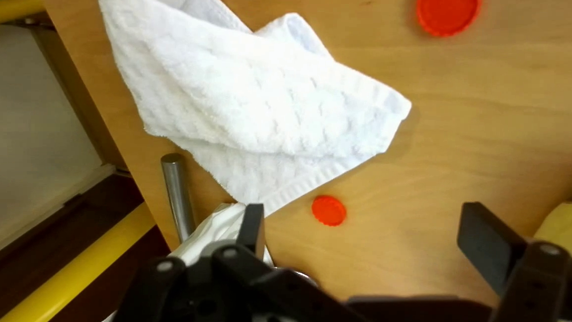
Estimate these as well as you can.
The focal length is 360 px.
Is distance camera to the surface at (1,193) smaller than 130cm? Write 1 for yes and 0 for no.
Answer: 0
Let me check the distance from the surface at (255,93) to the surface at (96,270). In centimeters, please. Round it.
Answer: Approximately 68cm.
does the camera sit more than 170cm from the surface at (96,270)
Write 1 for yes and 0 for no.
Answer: 0
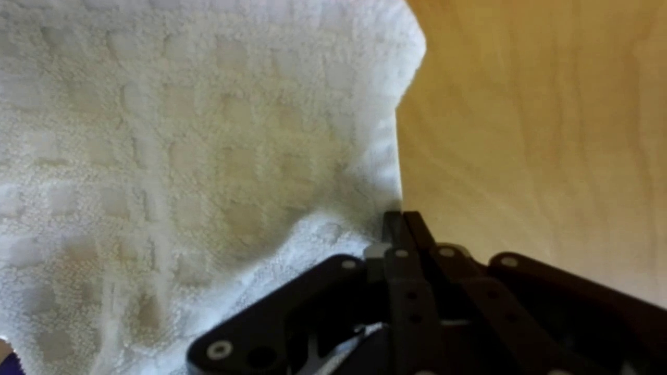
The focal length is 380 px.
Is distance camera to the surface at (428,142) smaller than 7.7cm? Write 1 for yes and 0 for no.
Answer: 0
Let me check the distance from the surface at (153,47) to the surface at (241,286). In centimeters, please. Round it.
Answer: Approximately 10cm.
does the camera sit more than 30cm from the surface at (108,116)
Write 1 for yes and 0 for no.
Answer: 0
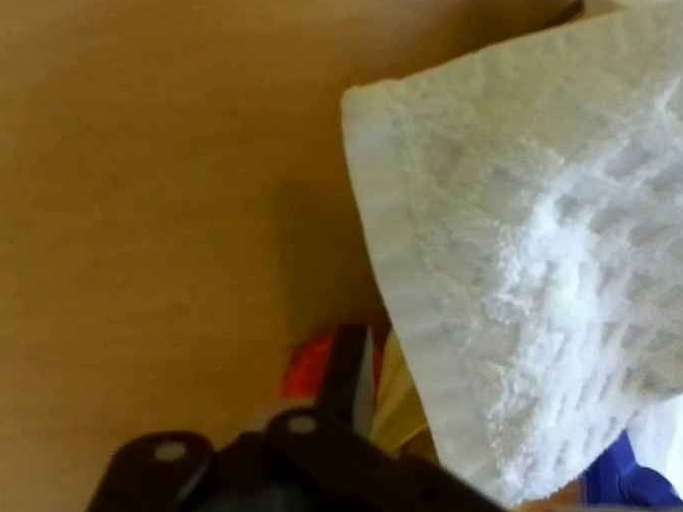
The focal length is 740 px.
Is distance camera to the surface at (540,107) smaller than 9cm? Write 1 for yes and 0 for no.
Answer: 0
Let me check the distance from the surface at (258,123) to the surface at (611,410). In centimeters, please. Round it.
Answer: Approximately 13cm.
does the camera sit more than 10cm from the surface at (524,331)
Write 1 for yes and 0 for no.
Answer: 1
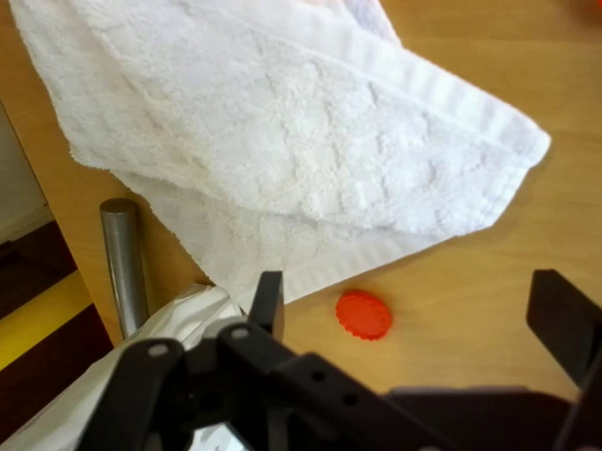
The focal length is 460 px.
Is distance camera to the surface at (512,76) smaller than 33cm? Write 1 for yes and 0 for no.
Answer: 1
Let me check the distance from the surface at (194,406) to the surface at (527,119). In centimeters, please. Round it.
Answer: Approximately 13cm.
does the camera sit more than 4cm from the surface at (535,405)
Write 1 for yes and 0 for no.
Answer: 1
